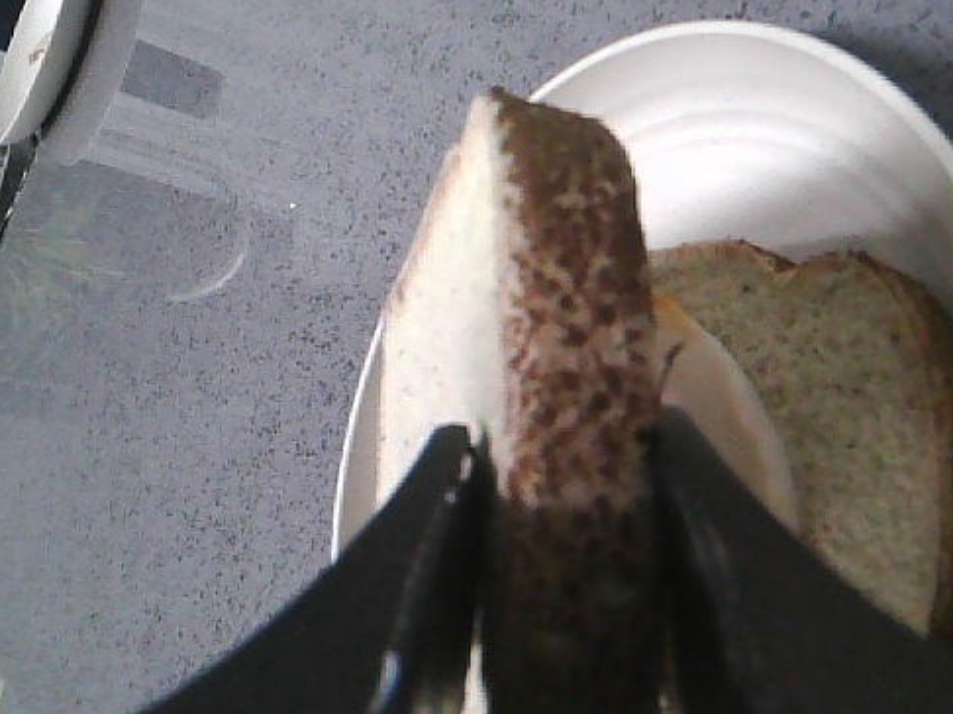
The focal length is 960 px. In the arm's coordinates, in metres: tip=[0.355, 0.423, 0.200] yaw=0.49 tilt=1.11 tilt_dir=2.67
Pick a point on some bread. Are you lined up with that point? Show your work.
Bread: at (846, 348)
Where the gripper would land if lowered vertically: (850, 536)
Offset right in the picture ≈ 0.005 m
Offset up in the picture ≈ 0.029 m
Picture right, in the arm's axes = (cos(yaw), sin(yaw)) = (cos(0.49), sin(0.49)) = (0.882, 0.471)
Picture up, in the arm's axes = (-sin(yaw), cos(yaw)) = (-0.471, 0.882)
Move = offset right * picture right + offset up * picture up = 0.005 * (0.882, 0.471) + 0.029 * (-0.471, 0.882) = (-0.009, 0.028) m
New position = tip + move = (0.355, 0.423) + (-0.009, 0.028) = (0.346, 0.451) m
Distance to move = sqrt((-0.009)^2 + 0.028^2) = 0.029 m
Lined up (within 0.02 m)? 0.029 >= 0.02, so no
